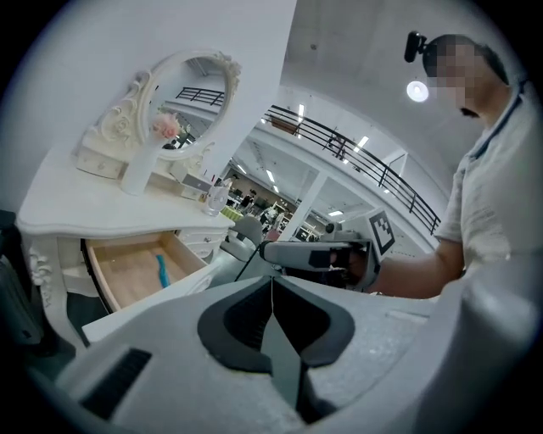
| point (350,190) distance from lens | 8.8 ft |
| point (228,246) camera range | 4.2 ft |
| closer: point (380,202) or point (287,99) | Point (380,202) |
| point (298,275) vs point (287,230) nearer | Point (298,275) |
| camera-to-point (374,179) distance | 9.1 ft |
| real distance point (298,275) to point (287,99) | 18.0 ft |
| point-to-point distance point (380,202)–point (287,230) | 7.9 ft |
